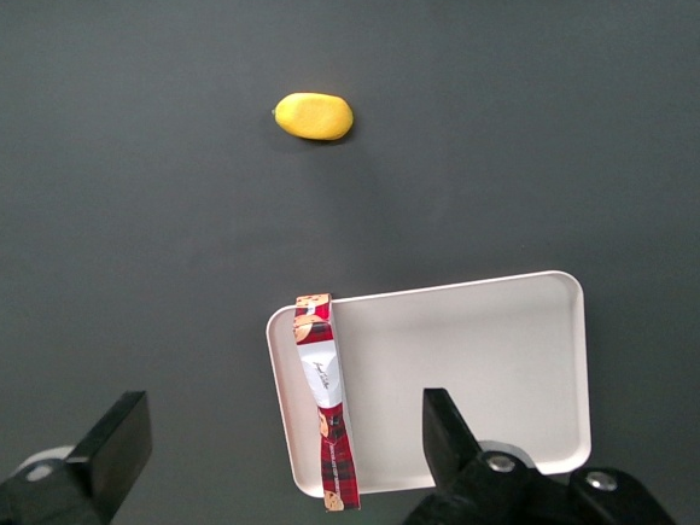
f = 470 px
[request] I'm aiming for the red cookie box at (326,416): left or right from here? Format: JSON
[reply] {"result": "right"}
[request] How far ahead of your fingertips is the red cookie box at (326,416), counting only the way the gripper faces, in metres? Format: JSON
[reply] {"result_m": 0.307}
